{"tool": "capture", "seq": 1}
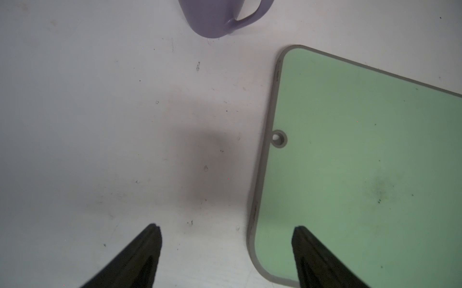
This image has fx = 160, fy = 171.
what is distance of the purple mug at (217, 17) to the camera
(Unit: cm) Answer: 16.6 cm.
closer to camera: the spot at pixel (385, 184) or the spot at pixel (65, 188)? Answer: The spot at pixel (65, 188).
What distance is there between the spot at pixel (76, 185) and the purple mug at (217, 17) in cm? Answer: 20.2 cm.
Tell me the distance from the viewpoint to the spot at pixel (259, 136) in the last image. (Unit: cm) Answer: 17.4 cm.
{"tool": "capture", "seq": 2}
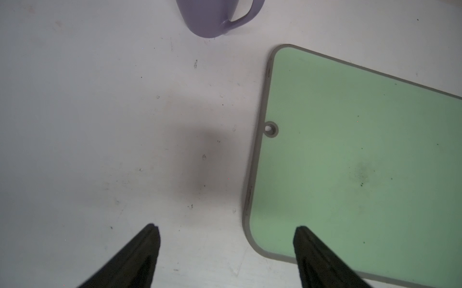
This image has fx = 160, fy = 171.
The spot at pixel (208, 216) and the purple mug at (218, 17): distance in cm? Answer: 20.1 cm.
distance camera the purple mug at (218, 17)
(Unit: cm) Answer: 18.1 cm.
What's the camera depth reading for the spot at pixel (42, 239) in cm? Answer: 14.1 cm.
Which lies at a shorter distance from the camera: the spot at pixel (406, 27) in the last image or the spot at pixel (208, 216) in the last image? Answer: The spot at pixel (208, 216) in the last image.
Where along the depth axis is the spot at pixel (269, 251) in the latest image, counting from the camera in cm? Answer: 15.5 cm.
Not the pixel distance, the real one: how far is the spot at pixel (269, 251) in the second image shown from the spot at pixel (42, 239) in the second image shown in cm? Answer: 20.3 cm.
